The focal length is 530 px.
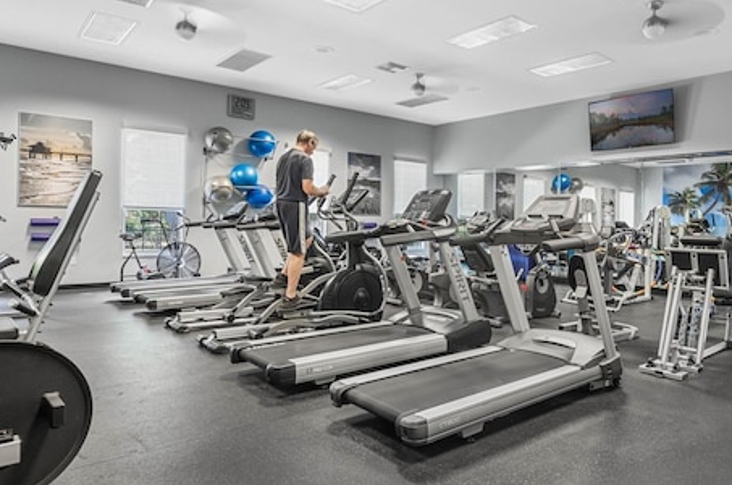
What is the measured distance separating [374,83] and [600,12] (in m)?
3.92

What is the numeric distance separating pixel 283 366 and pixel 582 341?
200cm

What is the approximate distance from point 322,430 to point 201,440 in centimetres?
60

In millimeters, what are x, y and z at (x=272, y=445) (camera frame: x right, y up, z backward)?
(-453, -991, -2633)

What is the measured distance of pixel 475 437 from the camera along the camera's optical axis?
2.70 m

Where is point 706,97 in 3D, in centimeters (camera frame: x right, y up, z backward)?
(499, 211, -745)

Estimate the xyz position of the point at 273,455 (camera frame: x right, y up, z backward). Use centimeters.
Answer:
(-43, -99, -252)

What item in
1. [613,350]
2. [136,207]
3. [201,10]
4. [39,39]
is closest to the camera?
[613,350]

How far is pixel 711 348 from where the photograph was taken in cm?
437

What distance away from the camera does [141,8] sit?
5.94m

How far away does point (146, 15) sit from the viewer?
613 centimetres

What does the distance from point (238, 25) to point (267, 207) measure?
8.50ft

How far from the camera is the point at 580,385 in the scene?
3.24m

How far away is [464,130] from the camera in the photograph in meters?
11.3

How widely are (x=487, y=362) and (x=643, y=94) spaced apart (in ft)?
21.9

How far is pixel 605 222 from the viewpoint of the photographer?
9.17 meters

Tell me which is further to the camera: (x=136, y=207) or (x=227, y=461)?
(x=136, y=207)

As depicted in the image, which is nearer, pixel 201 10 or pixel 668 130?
pixel 201 10

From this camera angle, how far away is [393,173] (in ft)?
37.2

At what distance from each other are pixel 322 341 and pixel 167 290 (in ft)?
11.7

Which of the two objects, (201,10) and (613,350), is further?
(201,10)

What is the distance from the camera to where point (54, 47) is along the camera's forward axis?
746cm

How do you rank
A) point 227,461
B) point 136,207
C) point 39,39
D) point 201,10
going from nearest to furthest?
point 227,461
point 201,10
point 39,39
point 136,207
